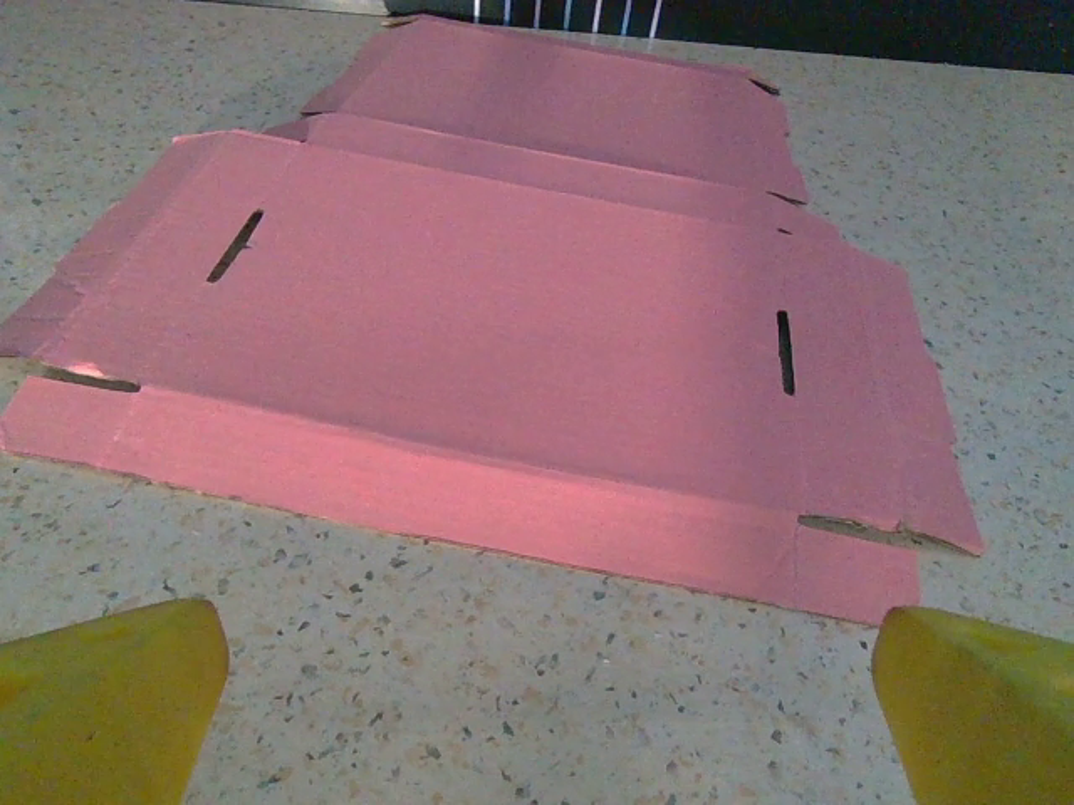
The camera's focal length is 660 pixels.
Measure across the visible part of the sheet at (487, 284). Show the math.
Physical size ~ 32.0 cm
Edge pixels: (108, 211), (937, 372)
Apparent size = sqrt((937 - 108)**2 + (372 - 211)**2) = 844 px
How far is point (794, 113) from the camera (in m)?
0.365
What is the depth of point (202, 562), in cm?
16.6
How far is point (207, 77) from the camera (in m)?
0.325
